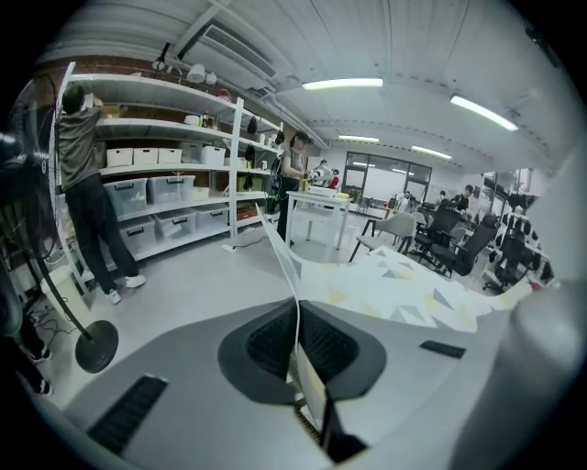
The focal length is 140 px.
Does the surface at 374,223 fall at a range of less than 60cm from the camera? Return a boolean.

false

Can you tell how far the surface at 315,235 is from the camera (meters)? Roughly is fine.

2.40m

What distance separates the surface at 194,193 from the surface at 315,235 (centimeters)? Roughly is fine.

190cm

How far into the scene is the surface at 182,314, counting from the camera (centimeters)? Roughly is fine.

75cm

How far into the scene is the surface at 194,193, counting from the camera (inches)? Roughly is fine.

52in

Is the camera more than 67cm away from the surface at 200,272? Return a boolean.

true

